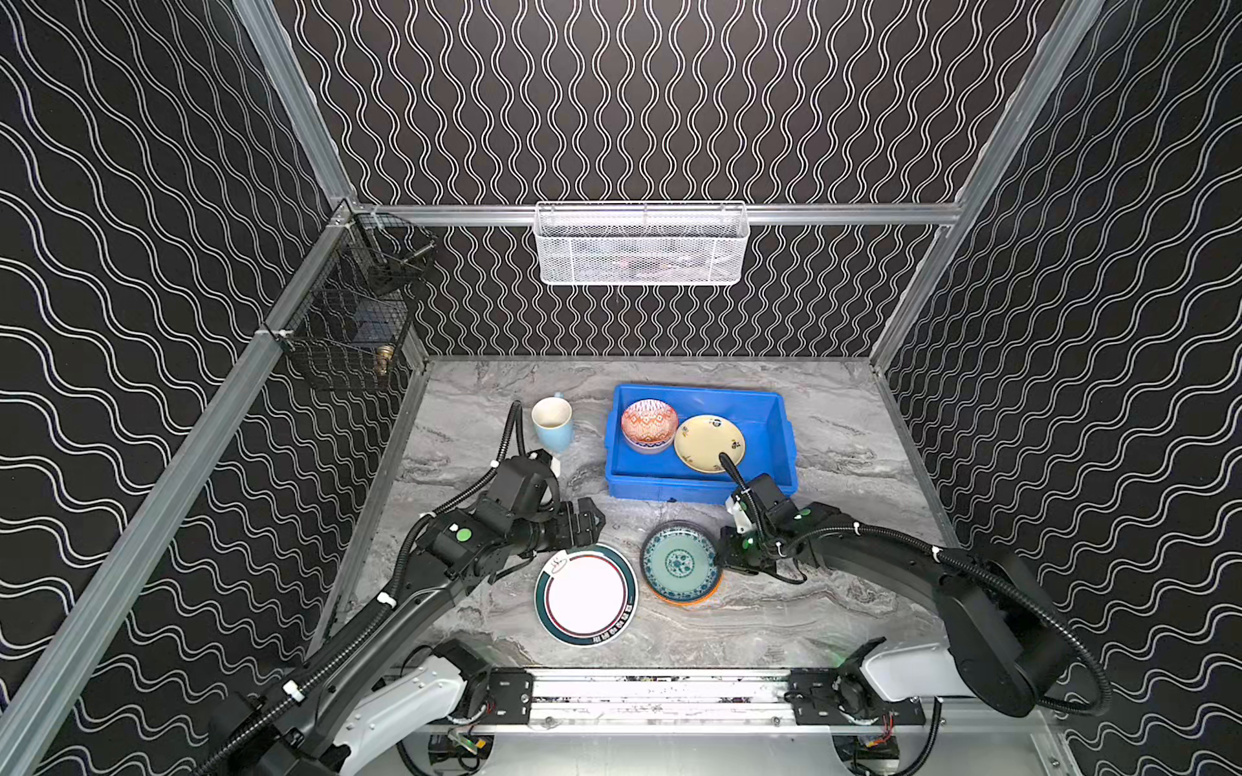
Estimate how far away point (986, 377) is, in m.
0.890
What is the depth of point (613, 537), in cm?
92.8
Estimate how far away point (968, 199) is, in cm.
91.1
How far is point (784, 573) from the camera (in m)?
0.886
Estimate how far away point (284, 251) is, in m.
0.780
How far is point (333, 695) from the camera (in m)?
0.415
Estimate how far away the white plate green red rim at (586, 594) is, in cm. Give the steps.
True span ≈ 17.9 cm
Endpoints: (539, 617), (633, 570)
Span in the image = √((633 − 539)² + (617 − 570)²) = 105 px
Focal length ≈ 480 px
Distance = focal length × true span / span in the image = 480 × 17.9 / 105 = 81.8 cm
